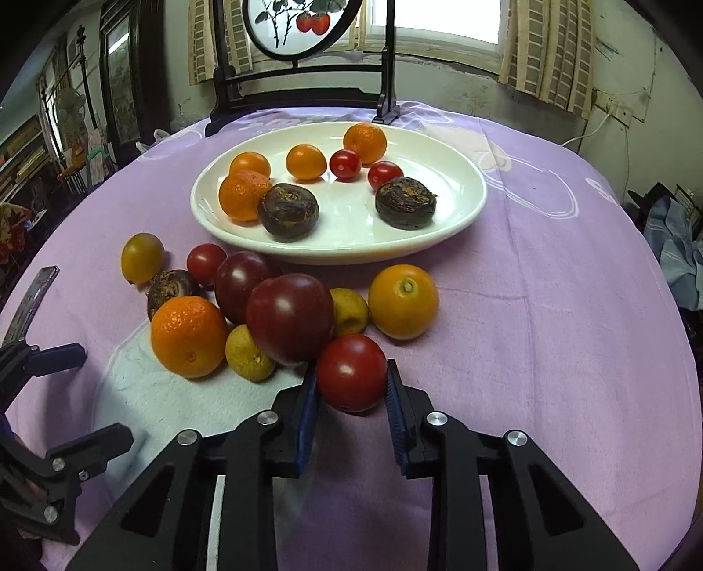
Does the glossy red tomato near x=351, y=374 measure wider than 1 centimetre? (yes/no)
Yes
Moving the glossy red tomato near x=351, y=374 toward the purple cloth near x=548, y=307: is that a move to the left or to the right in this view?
Right
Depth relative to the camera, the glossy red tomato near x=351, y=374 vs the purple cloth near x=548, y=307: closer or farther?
Closer
